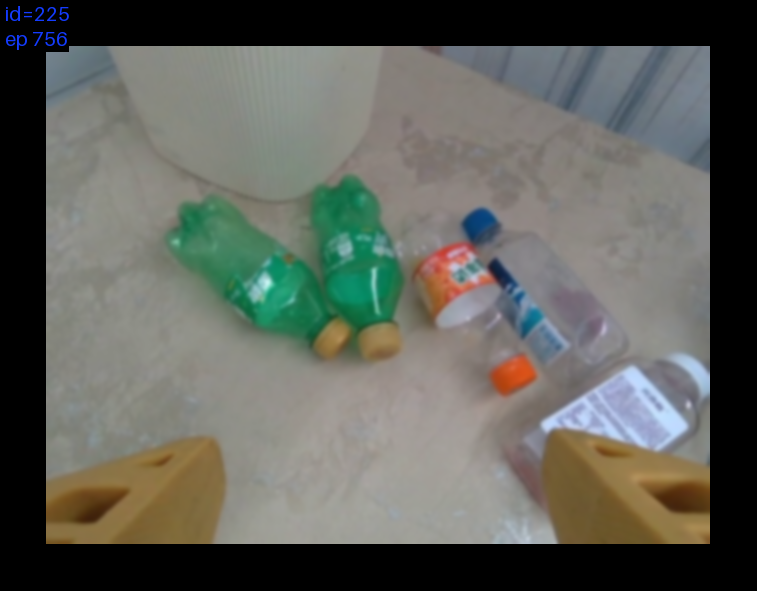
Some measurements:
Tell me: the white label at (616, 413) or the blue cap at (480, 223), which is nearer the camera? the white label
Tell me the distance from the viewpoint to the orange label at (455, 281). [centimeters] 34.0 centimeters
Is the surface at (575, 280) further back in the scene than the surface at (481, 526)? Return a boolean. true
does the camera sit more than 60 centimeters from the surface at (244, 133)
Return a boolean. false
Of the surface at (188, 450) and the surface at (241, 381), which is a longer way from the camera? the surface at (241, 381)
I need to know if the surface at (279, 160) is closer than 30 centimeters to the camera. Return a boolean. false
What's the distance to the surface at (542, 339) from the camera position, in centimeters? 34.7 centimeters
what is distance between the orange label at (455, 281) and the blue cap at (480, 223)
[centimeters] 8.5 centimeters
